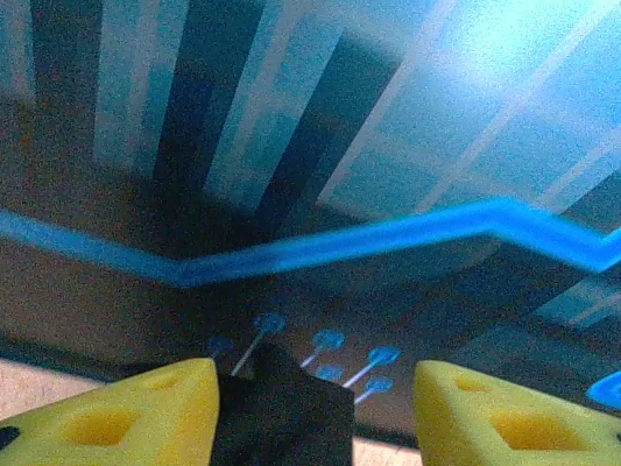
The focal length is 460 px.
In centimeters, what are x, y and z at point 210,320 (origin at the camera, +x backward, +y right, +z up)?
(-26.1, -5.7, -5.0)

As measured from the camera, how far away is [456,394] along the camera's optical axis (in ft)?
0.248

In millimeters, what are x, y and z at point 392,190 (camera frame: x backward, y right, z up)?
(-173, 31, 16)

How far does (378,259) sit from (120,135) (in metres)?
0.118

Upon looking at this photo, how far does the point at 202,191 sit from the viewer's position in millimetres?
181

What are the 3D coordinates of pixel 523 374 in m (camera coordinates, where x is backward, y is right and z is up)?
(-0.278, 0.130, -0.086)

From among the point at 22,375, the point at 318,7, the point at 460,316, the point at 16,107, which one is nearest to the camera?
the point at 318,7

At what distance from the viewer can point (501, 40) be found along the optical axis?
0.411 ft

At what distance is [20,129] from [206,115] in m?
0.072

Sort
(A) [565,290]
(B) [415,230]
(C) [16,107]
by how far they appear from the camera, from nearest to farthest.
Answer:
(C) [16,107] < (B) [415,230] < (A) [565,290]

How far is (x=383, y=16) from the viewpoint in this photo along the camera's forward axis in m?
0.123

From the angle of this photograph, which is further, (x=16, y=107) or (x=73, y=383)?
(x=73, y=383)

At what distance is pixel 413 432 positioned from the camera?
0.371 m

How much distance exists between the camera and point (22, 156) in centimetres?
17.4

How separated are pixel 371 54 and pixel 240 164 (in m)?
0.064

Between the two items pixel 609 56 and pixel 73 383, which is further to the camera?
pixel 73 383

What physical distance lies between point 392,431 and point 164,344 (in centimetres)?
19.9

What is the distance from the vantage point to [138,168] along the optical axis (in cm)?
17.4

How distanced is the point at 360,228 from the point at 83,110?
4.48 inches

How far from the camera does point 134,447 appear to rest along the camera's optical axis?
6.3cm

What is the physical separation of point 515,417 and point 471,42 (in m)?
0.101

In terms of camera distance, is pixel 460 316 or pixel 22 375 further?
pixel 22 375

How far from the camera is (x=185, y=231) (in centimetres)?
20.1
